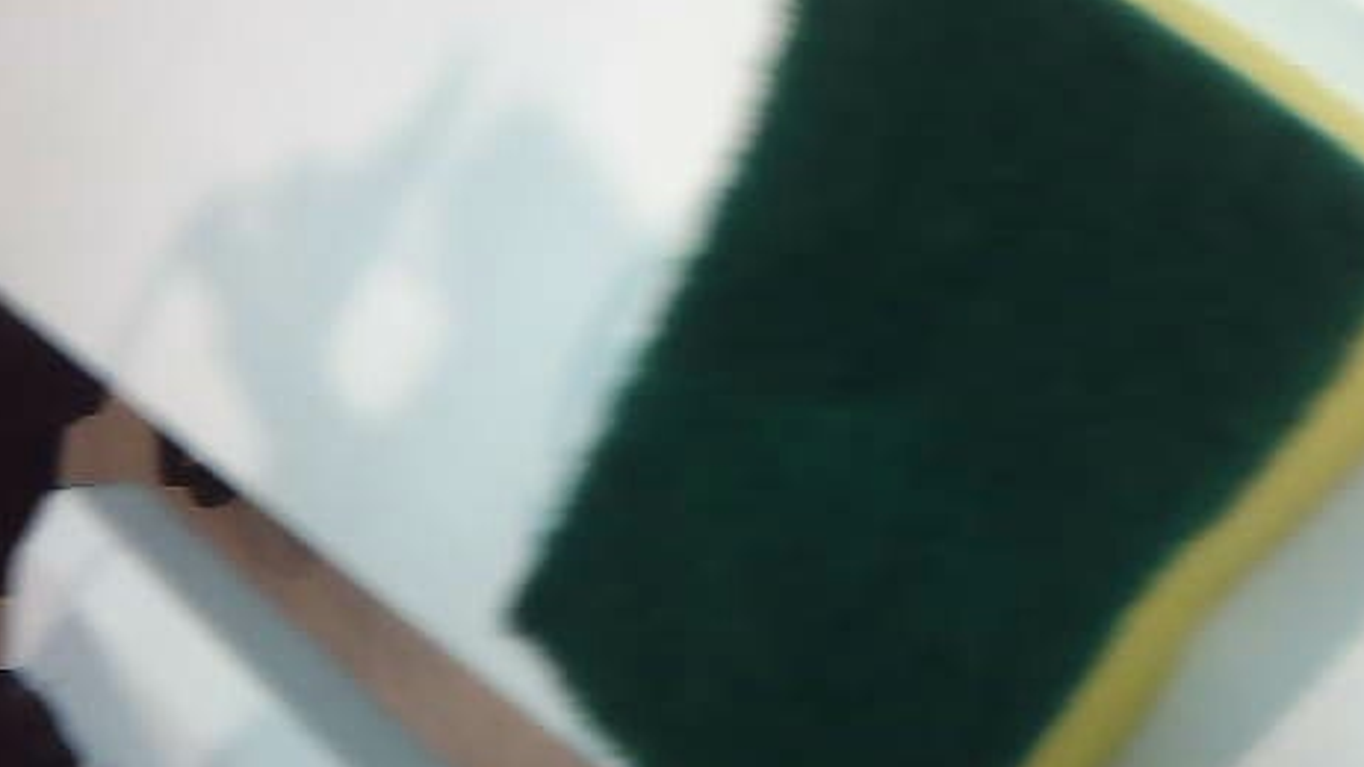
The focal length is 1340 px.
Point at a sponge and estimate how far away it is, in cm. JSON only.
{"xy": [1058, 287], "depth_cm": 12.1}
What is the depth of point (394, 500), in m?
0.255
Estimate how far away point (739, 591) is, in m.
0.152
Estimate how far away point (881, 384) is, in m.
0.137
